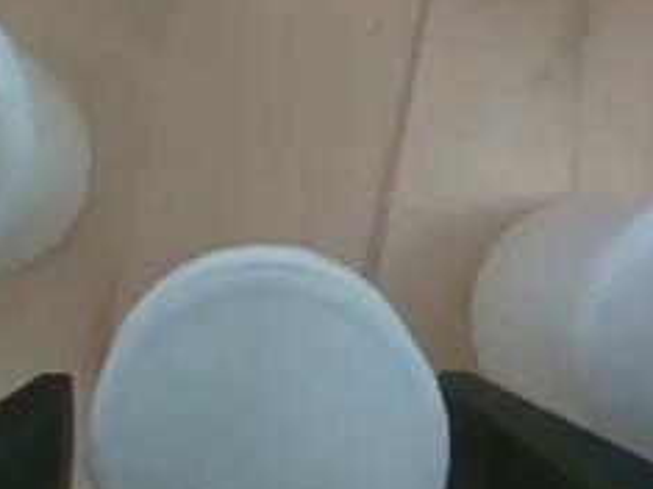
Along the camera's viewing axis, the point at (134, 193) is 15.7 cm out.
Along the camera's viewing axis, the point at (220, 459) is 8.9 cm out.
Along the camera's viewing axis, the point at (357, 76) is 16.1 cm out.
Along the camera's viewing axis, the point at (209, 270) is 9.1 cm out.
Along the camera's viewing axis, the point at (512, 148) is 16.3 cm out.
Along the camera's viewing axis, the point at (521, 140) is 16.3 cm out.
